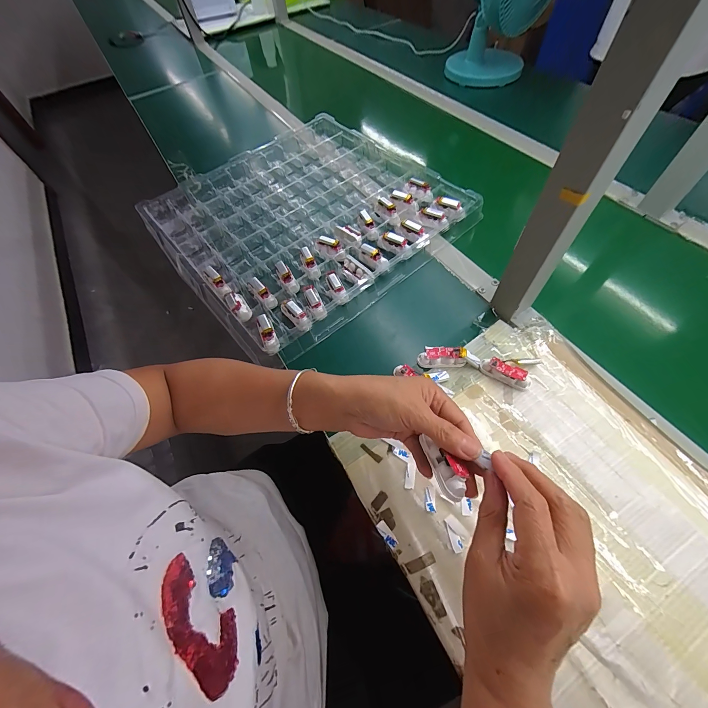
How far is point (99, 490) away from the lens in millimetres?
218

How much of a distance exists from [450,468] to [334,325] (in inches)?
10.45

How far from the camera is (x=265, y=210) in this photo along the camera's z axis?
586mm

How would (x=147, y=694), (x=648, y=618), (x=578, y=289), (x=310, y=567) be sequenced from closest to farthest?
(x=147, y=694) → (x=648, y=618) → (x=310, y=567) → (x=578, y=289)

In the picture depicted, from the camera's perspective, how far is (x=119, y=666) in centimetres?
16.9

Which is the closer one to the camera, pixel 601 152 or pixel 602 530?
pixel 601 152

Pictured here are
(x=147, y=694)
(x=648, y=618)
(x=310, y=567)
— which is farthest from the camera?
(x=310, y=567)

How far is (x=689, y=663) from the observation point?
256 mm

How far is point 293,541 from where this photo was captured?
39.8 cm

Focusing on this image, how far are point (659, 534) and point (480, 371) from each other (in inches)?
8.97

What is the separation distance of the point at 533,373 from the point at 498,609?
0.280 metres

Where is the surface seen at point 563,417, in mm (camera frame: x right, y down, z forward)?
(249, 75, 364)

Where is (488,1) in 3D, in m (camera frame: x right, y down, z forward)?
(0.293, -0.764, 0.664)

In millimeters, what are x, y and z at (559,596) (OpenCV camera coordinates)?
(113, 133, 168)

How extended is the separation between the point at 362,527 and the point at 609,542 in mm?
364

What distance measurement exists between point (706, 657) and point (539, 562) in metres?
0.244

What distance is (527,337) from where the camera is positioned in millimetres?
418

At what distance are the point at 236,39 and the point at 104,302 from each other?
135.0 centimetres

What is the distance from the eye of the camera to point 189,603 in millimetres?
228

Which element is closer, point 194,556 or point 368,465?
point 194,556

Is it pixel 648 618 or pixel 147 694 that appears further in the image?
pixel 648 618

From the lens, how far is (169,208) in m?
0.602

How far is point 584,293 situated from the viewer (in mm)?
650
